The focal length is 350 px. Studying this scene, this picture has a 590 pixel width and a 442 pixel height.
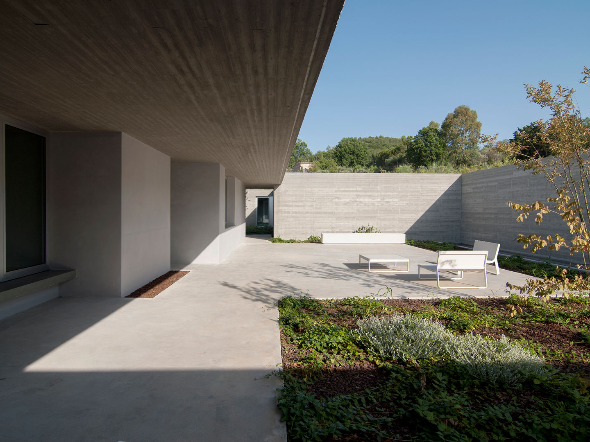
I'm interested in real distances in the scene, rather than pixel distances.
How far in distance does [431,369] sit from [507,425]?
79cm

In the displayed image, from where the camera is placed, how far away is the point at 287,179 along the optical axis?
16613mm

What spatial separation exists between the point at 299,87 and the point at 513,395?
3239 mm

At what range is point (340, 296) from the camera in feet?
19.1

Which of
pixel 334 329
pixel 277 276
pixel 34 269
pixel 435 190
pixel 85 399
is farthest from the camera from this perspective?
pixel 435 190

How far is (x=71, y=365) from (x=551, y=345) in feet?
15.6

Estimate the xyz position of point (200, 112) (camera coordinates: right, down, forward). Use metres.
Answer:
(-1.20, -1.37, 4.46)

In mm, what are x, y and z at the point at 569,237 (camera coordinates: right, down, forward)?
(7748, 457, 9902)

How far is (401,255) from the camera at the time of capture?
1122 cm

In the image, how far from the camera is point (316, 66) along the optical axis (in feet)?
10.0

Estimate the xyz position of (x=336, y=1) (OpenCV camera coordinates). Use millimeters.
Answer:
(248, -1299, 2082)

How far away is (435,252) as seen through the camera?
12.5 meters

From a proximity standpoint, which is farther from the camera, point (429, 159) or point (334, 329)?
point (429, 159)

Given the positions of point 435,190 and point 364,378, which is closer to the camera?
point 364,378

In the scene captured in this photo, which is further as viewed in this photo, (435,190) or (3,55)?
(435,190)

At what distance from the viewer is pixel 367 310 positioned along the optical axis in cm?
478

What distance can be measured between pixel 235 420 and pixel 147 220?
5119 millimetres

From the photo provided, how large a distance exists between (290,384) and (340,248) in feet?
35.5

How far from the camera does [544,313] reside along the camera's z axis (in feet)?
15.5

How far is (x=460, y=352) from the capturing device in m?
3.19

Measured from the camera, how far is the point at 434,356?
333 centimetres

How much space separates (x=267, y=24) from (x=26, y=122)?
14.5 feet

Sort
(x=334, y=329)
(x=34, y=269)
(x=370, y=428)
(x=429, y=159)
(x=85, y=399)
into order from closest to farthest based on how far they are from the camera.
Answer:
1. (x=370, y=428)
2. (x=85, y=399)
3. (x=334, y=329)
4. (x=34, y=269)
5. (x=429, y=159)
